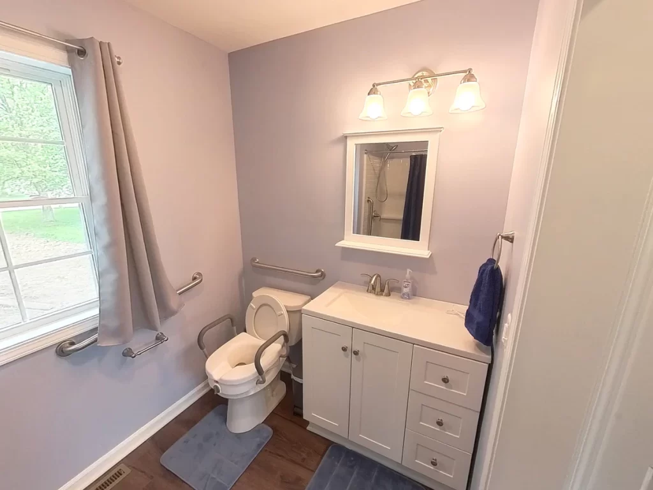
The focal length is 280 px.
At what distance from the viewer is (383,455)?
1.53m

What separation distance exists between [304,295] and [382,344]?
80 cm

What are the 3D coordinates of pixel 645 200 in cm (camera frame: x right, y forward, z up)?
(58, 52, 8)

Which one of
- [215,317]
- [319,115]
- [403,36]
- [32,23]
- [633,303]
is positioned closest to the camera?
[633,303]

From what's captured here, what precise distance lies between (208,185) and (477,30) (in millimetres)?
1714

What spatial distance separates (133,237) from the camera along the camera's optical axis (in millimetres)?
1370

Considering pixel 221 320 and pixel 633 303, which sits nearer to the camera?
pixel 633 303

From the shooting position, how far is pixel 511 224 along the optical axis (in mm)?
1179

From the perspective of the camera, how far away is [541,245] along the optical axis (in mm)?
602

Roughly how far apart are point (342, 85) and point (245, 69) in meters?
0.72

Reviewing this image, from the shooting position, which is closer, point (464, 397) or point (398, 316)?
point (464, 397)

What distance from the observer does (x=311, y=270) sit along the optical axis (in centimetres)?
200

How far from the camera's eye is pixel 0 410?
1.15m

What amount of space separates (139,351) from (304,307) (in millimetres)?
962

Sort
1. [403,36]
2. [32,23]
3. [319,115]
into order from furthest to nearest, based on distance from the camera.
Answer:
[319,115] > [403,36] > [32,23]

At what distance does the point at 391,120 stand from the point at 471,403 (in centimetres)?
143

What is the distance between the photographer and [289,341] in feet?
6.20

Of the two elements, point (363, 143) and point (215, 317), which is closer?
point (363, 143)

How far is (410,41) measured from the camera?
1.44 metres

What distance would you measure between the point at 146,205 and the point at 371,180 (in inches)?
47.4

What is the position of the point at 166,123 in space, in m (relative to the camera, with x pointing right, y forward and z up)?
(-0.92, 1.62, 0.69)

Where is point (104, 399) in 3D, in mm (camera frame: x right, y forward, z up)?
(-1178, 1510, -820)

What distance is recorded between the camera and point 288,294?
2.00 m
